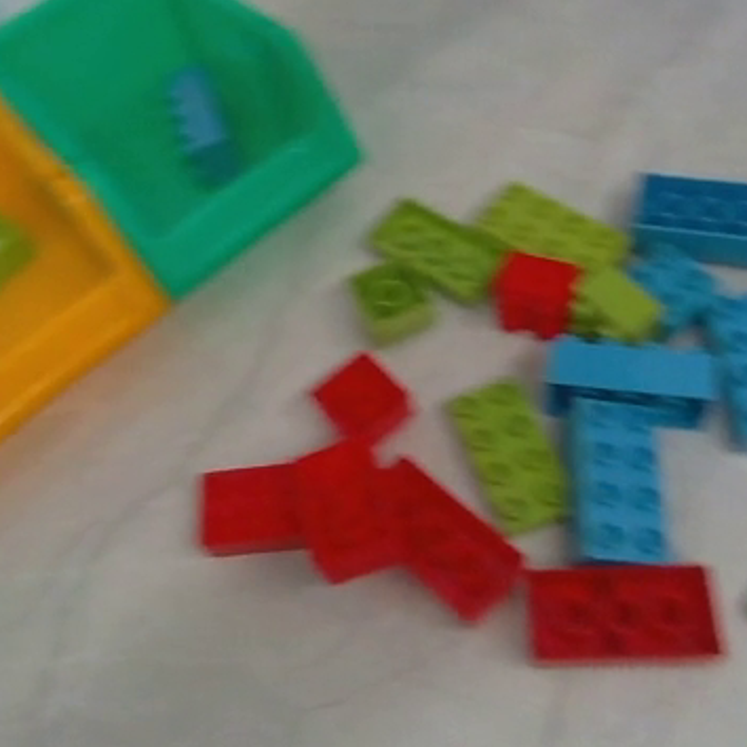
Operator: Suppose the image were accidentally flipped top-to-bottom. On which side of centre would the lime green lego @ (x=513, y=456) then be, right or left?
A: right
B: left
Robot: A
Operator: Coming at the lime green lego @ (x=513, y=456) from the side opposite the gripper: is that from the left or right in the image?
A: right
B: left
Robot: A
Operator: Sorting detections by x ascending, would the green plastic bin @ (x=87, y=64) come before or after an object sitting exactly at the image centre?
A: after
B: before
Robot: B
